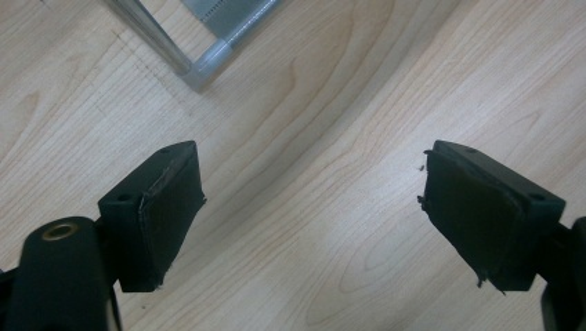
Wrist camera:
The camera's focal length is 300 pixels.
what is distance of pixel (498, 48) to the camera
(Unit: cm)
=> Maybe 19.5 cm.
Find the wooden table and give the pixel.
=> (332, 138)
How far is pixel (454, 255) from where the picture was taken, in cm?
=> 19.4 cm, roughly.
